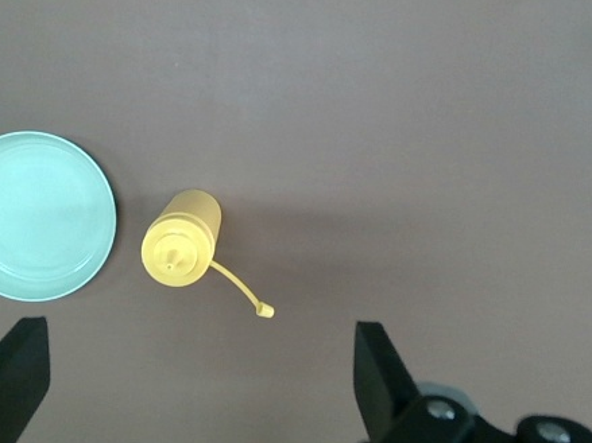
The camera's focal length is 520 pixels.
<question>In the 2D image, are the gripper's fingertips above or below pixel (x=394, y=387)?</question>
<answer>Above.</answer>
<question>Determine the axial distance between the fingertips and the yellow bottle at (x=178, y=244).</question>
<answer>Approx. 279mm.</answer>
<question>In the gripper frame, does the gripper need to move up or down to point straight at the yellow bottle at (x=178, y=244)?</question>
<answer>Down.</answer>
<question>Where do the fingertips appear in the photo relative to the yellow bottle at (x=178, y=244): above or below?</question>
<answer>Below.</answer>
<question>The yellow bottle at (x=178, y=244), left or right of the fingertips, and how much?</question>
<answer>Left 40mm.</answer>
